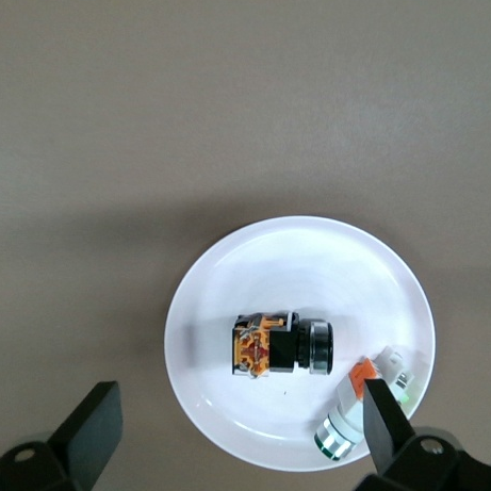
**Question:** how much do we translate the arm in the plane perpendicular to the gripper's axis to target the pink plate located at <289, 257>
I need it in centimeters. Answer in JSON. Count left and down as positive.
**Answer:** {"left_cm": -2.6, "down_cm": -3.1}

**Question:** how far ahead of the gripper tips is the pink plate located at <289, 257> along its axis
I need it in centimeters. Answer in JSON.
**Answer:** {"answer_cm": 12.9}

